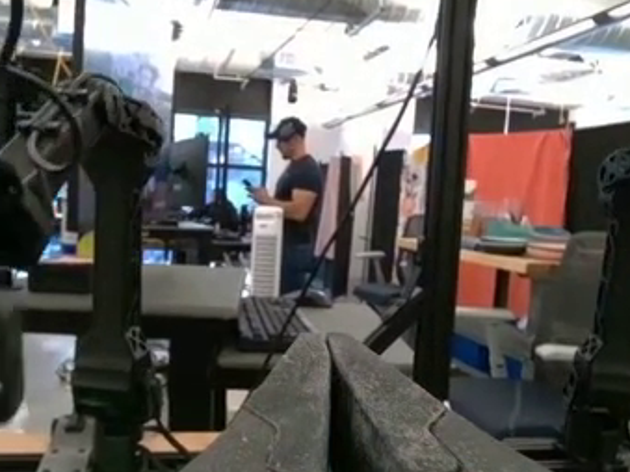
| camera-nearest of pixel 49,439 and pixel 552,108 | pixel 49,439 |
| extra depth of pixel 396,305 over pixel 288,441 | 25.8 inches |
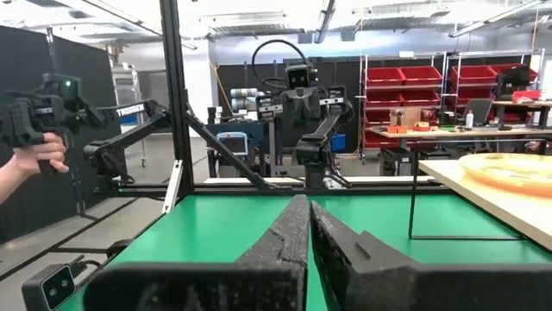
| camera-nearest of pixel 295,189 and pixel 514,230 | pixel 514,230 |
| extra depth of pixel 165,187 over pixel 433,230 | 10.8 inches |
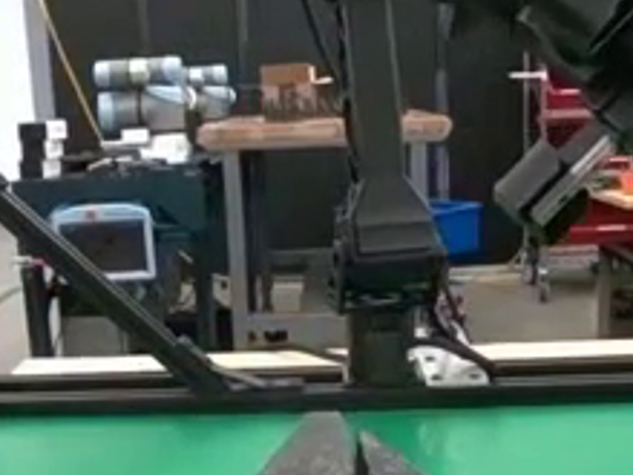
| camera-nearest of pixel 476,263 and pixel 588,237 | pixel 588,237 |
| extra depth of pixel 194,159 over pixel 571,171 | 87.8 inches |
